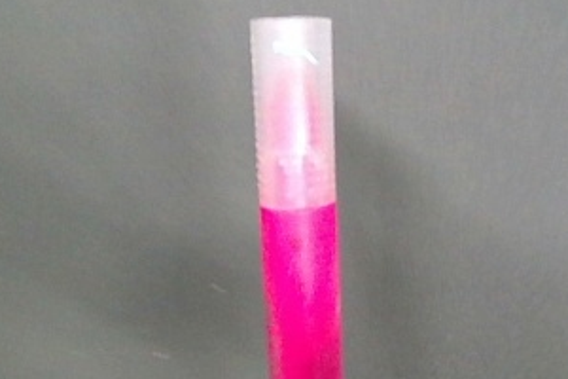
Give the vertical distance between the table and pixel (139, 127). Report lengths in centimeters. 0.0 cm
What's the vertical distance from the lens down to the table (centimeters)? 21.7 cm
